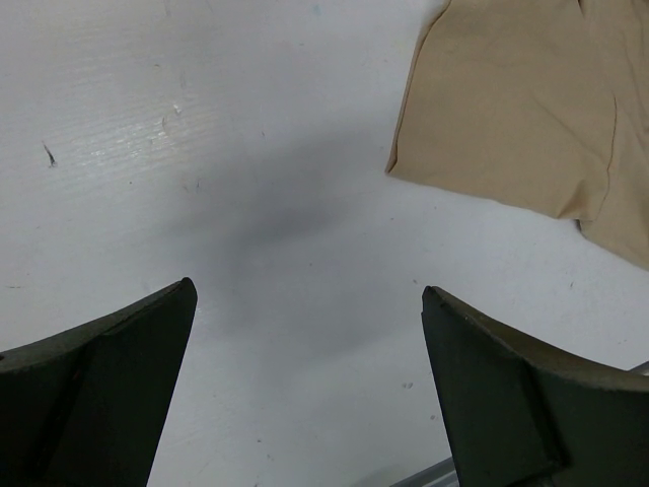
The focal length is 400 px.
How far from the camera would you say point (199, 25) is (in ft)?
0.73

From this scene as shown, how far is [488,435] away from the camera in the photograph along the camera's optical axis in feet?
0.29

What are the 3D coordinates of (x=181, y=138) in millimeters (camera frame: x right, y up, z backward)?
(-84, 63, -232)

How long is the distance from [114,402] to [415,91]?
0.25 meters

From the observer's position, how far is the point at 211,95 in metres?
0.23

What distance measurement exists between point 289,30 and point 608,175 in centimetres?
27.0

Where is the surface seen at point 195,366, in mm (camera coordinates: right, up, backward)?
(-84, -79, -261)

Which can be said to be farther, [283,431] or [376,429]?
[376,429]

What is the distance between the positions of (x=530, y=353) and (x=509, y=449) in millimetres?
20

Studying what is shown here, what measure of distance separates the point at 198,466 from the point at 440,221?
0.24 m

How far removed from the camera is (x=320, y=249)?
0.27 m

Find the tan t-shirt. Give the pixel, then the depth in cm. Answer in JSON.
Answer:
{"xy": [507, 112], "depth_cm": 28.2}

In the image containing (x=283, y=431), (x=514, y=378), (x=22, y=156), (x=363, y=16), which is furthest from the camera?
(x=283, y=431)

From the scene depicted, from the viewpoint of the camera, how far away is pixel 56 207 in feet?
0.73

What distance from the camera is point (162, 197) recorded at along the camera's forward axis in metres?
0.24

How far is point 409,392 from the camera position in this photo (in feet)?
1.02

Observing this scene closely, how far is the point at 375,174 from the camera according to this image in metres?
0.27

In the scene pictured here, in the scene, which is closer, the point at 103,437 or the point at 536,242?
the point at 103,437
